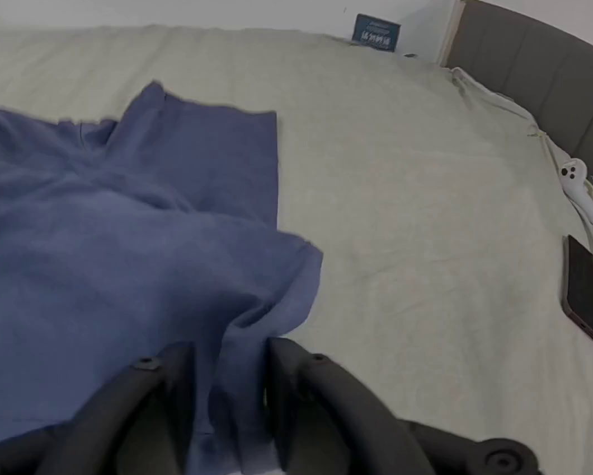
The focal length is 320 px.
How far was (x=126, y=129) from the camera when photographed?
0.860 ft

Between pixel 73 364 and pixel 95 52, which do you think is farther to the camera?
pixel 95 52

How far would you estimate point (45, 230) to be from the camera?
0.526ft

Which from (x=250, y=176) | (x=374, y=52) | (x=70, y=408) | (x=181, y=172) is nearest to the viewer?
(x=70, y=408)

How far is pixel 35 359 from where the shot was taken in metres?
0.121

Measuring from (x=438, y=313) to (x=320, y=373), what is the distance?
0.578 feet

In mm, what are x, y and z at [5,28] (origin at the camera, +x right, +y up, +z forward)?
(-959, 702, 594)

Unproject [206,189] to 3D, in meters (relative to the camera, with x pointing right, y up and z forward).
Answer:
(-0.071, 0.038, 0.245)

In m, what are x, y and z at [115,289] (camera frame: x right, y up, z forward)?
(-0.098, -0.031, 0.154)

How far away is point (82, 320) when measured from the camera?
14.1cm

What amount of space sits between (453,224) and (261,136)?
8.69 inches

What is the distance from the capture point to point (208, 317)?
0.153 metres

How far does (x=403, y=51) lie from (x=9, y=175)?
4.033 ft

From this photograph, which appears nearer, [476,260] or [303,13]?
[476,260]

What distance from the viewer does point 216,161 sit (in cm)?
27.3

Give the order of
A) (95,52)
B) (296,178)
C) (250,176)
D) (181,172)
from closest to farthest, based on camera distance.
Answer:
(181,172) < (250,176) < (296,178) < (95,52)

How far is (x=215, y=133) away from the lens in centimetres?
30.2

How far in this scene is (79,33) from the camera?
564 millimetres

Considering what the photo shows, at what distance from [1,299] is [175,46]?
0.607 meters

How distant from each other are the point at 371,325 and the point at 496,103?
2.560 feet

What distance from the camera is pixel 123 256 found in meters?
0.166

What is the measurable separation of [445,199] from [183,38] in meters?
0.650

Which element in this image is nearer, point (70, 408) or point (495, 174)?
point (70, 408)
